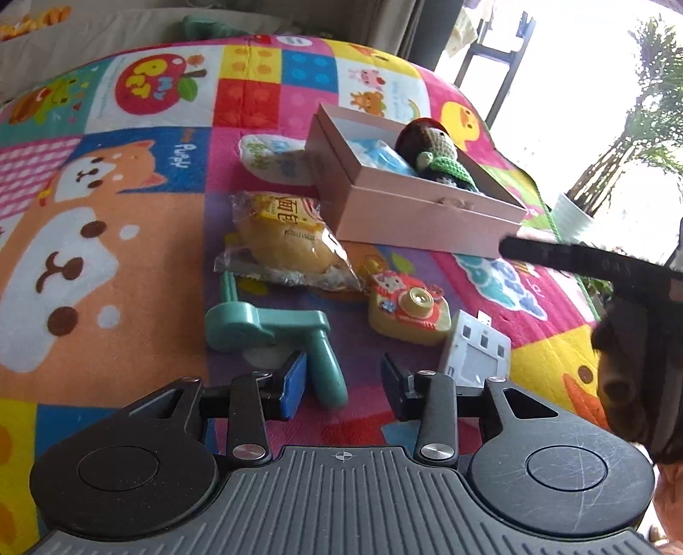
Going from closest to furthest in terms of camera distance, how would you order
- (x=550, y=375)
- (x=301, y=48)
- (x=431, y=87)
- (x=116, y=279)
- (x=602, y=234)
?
(x=116, y=279), (x=550, y=375), (x=301, y=48), (x=431, y=87), (x=602, y=234)

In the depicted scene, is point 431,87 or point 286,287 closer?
point 286,287

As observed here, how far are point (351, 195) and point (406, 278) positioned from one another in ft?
0.24

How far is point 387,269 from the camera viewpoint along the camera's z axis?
0.26 metres

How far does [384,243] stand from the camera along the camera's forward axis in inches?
10.91

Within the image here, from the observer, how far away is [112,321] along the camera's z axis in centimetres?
14.6

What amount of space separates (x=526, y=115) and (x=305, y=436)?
9.498ft

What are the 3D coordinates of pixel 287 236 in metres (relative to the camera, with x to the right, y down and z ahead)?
(-0.032, -0.026, 0.183)

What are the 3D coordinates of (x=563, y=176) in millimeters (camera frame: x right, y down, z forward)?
(1665, -790, 1896)

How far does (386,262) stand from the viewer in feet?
0.86

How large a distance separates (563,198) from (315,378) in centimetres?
188.2

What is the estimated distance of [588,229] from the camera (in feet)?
4.59

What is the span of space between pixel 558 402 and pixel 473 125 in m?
0.61

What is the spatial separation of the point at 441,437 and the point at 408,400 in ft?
0.10

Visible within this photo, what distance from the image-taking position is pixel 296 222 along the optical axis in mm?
186

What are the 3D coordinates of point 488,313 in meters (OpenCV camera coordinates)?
(0.125, 0.027, 0.254)

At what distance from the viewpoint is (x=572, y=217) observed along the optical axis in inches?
55.84

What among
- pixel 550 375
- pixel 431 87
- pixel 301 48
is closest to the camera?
pixel 550 375

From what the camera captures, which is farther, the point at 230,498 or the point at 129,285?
the point at 129,285

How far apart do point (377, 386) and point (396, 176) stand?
0.502 ft

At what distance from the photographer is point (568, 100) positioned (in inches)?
65.60

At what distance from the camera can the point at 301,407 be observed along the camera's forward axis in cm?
15.1

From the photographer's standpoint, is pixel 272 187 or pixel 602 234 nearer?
pixel 272 187
